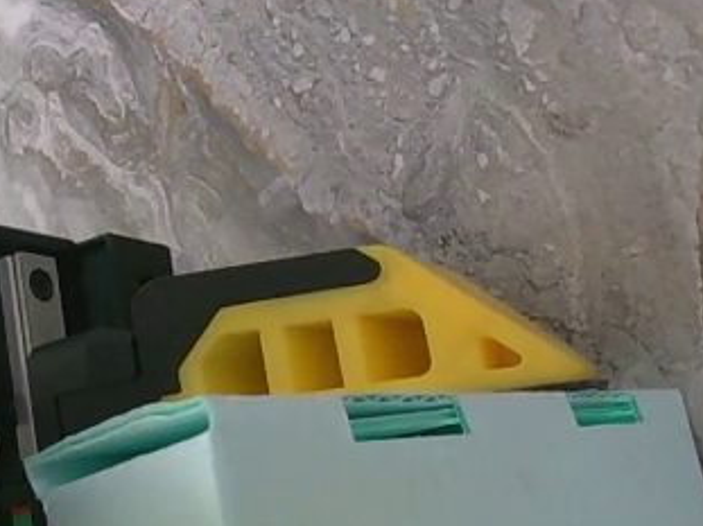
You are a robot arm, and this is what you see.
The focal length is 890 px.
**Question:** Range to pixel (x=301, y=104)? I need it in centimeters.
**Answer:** about 20.6 centimeters

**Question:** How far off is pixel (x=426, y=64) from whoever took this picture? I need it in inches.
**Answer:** about 7.1 inches

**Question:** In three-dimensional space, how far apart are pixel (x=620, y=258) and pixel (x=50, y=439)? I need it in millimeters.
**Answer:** about 102 millimeters

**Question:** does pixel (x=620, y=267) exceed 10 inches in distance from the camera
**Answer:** nope

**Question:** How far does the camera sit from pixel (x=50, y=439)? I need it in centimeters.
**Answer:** about 14.0 centimeters

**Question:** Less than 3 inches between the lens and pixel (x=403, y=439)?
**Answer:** nope

